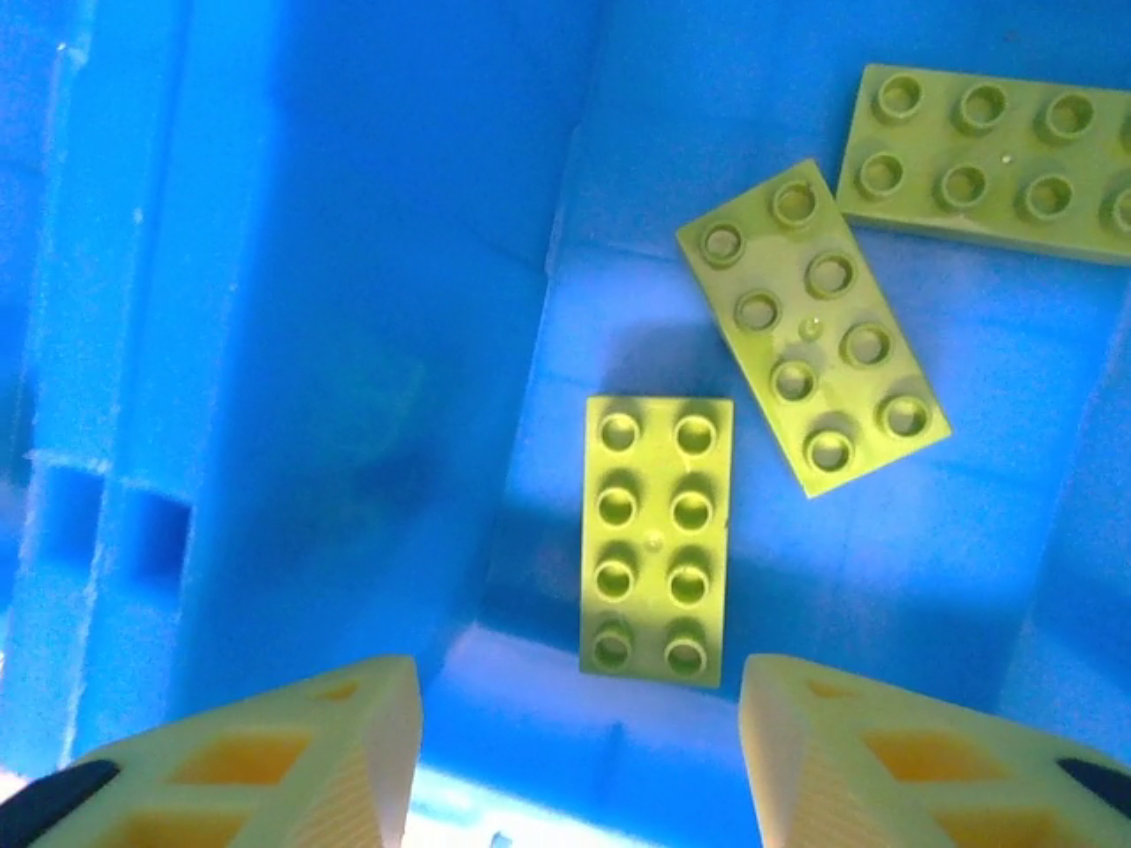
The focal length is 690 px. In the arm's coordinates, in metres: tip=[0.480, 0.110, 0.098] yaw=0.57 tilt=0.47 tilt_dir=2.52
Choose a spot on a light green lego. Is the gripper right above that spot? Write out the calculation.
Light green lego: pixel (1011, 163)
Going straight down, the gripper lands at: (627, 582)
Error right in the picture: about 0.078 m
Error up in the picture: about 0.087 m
Picture right, in the arm's axes = (cos(yaw), sin(yaw)) = (cos(0.57), sin(0.57)) = (0.842, 0.540)
Picture up, in the arm's axes = (-sin(yaw), cos(yaw)) = (-0.540, 0.842)
Move = error right * picture right + error up * picture up = 0.078 * (0.842, 0.540) + 0.087 * (-0.540, 0.842) = (0.019, 0.115) m
Target = tip + move = (0.480, 0.110) + (0.019, 0.115) = (0.499, 0.225) m
Distance to move = sqrt(0.019^2 + 0.115^2) = 0.117 m
Lined up (within 0.02 m)? 0.117 >= 0.02, so no
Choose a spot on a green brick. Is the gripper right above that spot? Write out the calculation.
Green brick: pixel (803, 313)
Going straight down, the gripper lands at: (627, 582)
Error right in the picture: about 0.036 m
Error up in the picture: about 0.056 m
Picture right, in the arm's axes = (cos(yaw), sin(yaw)) = (cos(0.57), sin(0.57)) = (0.842, 0.540)
Picture up, in the arm's axes = (-sin(yaw), cos(yaw)) = (-0.540, 0.842)
Move = error right * picture right + error up * picture up = 0.036 * (0.842, 0.540) + 0.056 * (-0.540, 0.842) = (0.000, 0.067) m
Target = tip + move = (0.480, 0.110) + (0.000, 0.067) = (0.480, 0.177) m
Distance to move = sqrt(0.000^2 + 0.067^2) = 0.067 m
Lined up (within 0.02 m)? 0.067 >= 0.02, so no
